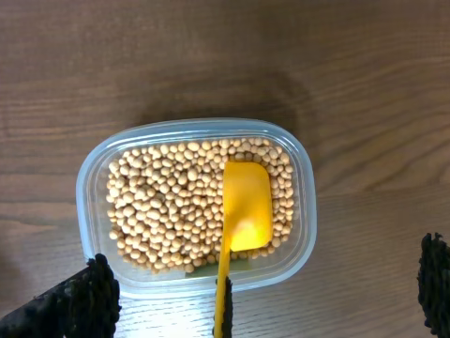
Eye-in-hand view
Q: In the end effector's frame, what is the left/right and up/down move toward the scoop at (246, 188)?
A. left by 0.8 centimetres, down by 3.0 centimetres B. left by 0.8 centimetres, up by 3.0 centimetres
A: A
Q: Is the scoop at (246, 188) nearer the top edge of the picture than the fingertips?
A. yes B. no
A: A
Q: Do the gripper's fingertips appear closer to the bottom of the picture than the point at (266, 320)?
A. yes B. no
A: B
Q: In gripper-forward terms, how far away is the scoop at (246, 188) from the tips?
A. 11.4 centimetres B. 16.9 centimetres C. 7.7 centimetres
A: A
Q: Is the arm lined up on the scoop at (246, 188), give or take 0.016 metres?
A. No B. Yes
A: A
